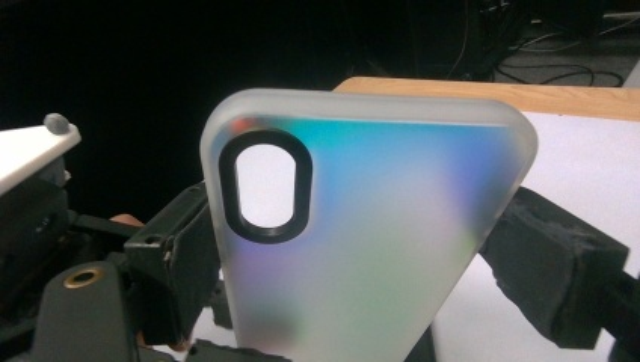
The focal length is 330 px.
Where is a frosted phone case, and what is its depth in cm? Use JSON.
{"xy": [414, 163], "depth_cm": 6.5}
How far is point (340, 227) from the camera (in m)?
0.075
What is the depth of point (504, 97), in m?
0.451
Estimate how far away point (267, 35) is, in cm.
124.4
